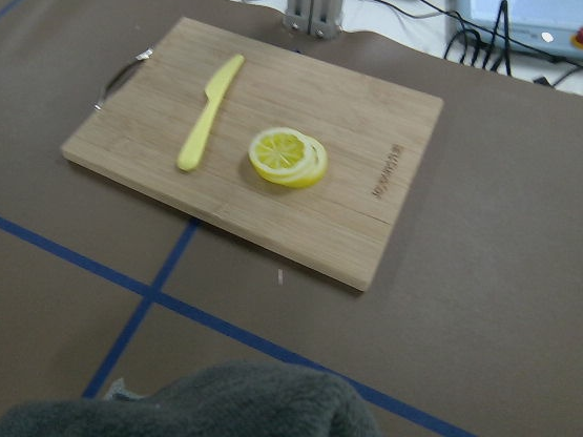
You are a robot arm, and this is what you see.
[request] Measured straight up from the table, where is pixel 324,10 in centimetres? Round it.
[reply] 4
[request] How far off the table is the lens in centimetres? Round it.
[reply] 39
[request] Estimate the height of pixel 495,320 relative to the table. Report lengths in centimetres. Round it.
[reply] 0
